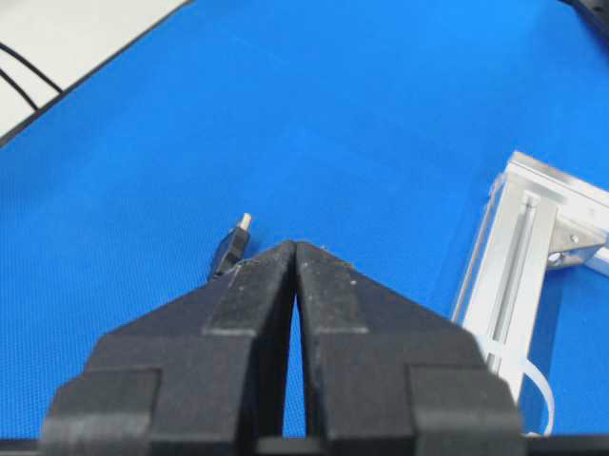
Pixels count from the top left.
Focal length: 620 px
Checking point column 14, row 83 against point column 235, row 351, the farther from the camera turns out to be point column 14, row 83.
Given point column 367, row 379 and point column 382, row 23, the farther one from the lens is point column 382, row 23.
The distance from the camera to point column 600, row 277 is 13 inches.
